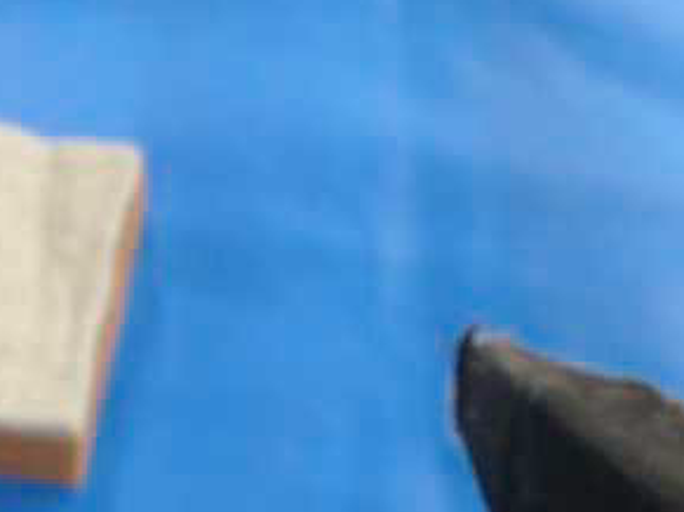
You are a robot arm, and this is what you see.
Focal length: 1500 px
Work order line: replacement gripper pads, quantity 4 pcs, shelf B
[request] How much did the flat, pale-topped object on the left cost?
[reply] Can't tell from the photo.
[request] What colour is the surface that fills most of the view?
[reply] The surface is blue.
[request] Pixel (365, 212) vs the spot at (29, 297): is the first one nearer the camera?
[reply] No
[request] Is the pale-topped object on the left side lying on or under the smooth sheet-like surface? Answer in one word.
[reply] On
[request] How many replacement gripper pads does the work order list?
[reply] 4 pcs
